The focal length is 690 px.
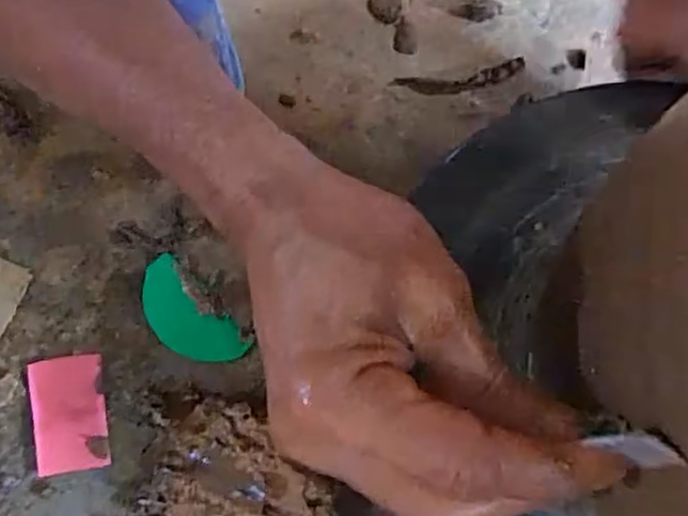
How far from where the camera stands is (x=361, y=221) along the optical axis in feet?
0.760

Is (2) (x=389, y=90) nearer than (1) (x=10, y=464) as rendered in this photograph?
No

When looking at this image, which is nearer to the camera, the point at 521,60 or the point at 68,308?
the point at 68,308

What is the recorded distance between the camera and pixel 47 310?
1.407 ft

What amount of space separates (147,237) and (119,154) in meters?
0.063

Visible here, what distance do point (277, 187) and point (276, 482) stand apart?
233 millimetres

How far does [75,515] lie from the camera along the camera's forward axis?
0.405m

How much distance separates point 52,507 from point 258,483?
13.2 centimetres

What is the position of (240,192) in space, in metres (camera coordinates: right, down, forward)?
(-0.039, -0.024, 0.249)

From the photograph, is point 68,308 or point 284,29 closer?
point 68,308

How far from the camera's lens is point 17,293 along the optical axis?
0.427 meters

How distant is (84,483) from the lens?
411 millimetres

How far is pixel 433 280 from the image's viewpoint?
222 mm

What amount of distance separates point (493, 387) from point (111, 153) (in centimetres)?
33.0

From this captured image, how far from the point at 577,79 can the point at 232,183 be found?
364 millimetres

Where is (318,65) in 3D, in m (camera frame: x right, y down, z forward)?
(-0.021, -0.139, 0.505)

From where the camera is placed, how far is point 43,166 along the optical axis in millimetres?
450

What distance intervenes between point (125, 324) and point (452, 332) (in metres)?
0.280

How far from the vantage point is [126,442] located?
41.9 centimetres

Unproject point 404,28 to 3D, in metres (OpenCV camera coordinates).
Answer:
(0.040, -0.167, 0.520)

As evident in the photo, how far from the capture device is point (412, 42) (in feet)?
1.713
